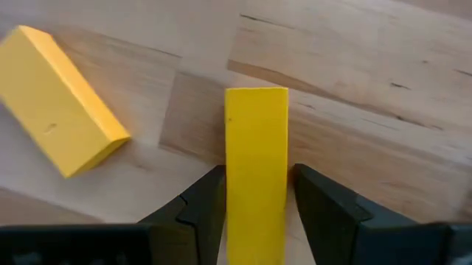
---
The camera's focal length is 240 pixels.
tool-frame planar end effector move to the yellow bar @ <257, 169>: Left by 4 mm, then up by 9 mm.
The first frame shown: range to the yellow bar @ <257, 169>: 95 mm.
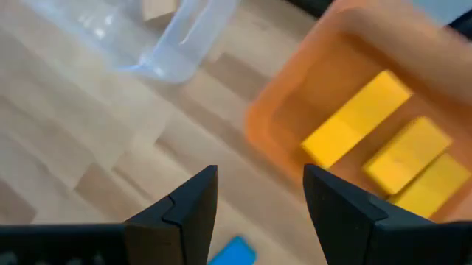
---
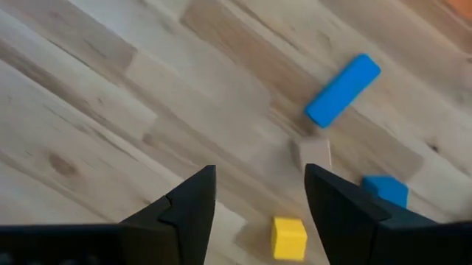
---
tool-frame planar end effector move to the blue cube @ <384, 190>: Right by 126 mm, then down by 75 mm.
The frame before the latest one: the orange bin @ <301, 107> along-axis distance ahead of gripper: 118 mm.
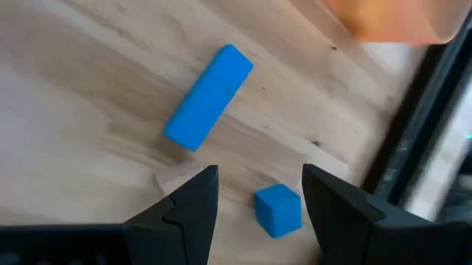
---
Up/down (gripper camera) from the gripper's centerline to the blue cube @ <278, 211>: Down.
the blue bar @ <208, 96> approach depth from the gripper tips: 67 mm.
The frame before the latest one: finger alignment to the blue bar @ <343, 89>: Right by 86 mm, then up by 15 mm.
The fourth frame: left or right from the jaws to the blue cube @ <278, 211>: Right.
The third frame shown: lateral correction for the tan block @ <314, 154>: Right.
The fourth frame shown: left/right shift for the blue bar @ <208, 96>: Left by 32 mm.
